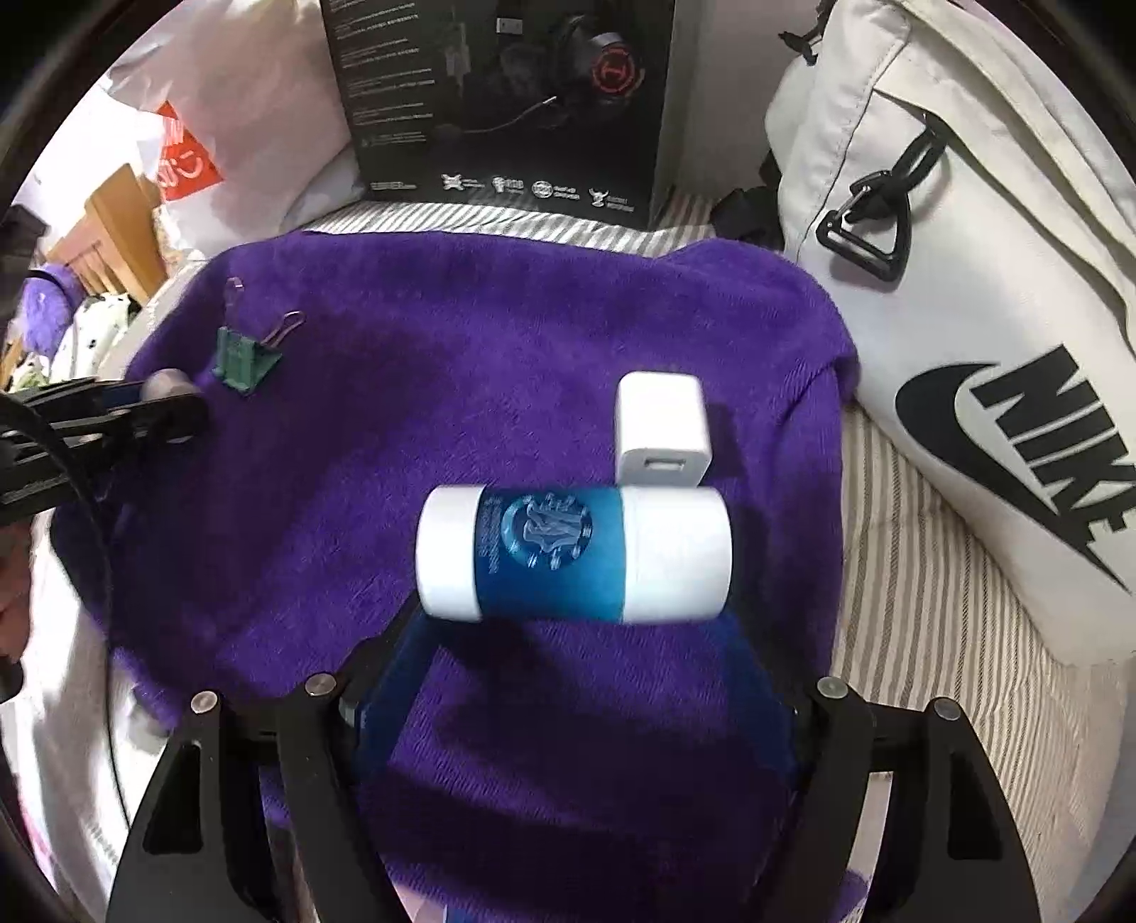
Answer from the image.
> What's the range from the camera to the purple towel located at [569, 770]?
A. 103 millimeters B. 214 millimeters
A. 103 millimeters
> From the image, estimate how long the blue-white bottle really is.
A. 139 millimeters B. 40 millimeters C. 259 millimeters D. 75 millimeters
D. 75 millimeters
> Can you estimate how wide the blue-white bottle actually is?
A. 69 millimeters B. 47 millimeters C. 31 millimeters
C. 31 millimeters
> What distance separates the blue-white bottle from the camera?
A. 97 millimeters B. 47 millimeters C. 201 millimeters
A. 97 millimeters
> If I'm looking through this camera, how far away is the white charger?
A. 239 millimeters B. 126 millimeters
B. 126 millimeters
